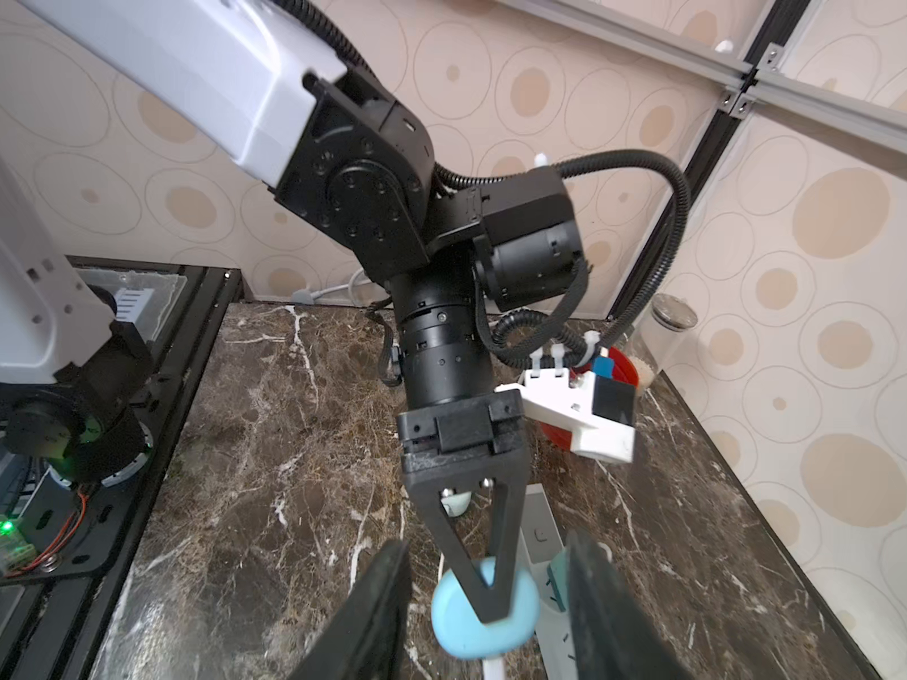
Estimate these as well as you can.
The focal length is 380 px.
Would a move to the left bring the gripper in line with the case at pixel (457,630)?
Yes.
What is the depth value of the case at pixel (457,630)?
7.6 in.
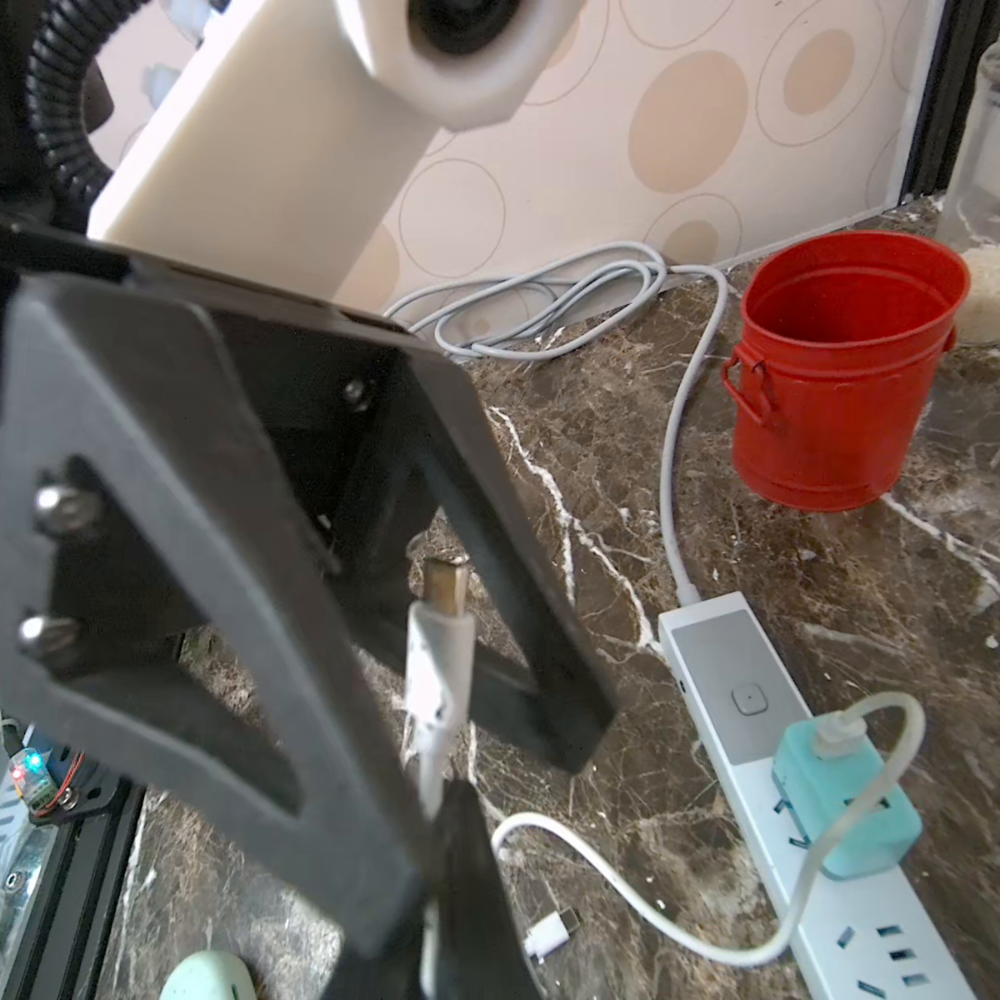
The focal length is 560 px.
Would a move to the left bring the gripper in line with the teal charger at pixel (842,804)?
No.
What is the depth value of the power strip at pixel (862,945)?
7.8 in.
